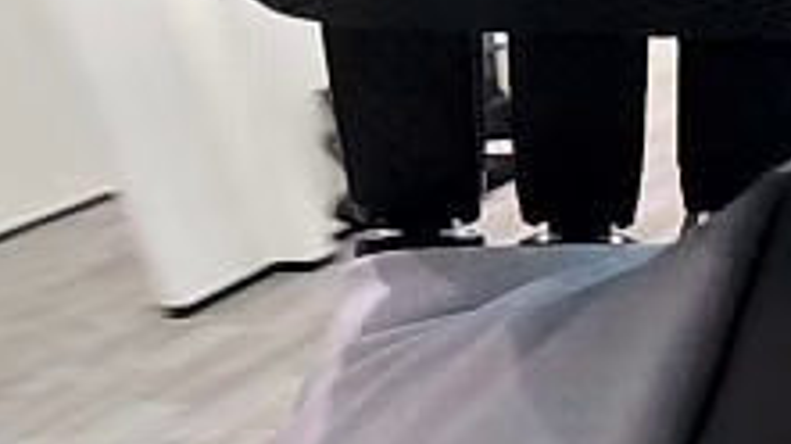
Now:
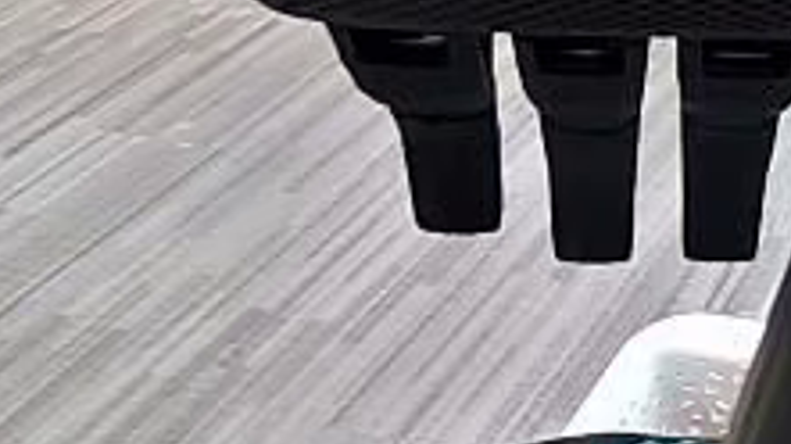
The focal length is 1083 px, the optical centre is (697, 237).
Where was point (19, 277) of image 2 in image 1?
out of view
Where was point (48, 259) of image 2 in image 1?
out of view
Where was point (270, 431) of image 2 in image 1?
out of view
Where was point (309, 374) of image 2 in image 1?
out of view
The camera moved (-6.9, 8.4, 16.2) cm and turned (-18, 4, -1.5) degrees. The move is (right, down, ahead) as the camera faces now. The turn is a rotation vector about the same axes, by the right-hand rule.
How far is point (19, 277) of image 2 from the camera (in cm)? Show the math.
In image 1: out of view, so can't triangulate
Depth ≈ 166.0 cm
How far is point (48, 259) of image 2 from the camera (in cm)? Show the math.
In image 1: out of view, so can't triangulate
Depth ≈ 168.8 cm
